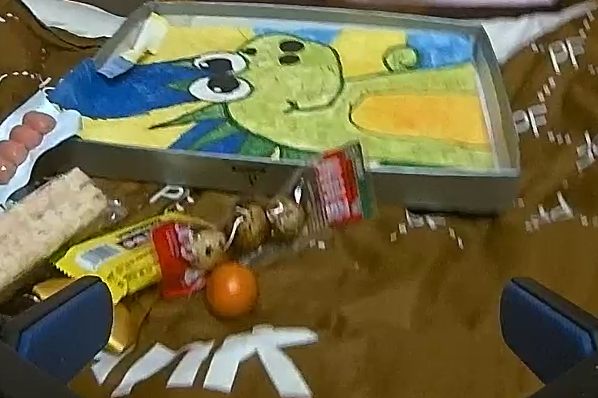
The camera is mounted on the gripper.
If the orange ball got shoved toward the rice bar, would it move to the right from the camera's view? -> no
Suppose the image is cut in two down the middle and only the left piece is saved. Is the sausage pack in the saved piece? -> yes
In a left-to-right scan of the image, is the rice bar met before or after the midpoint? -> before
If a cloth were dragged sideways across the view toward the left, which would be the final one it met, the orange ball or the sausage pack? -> the sausage pack
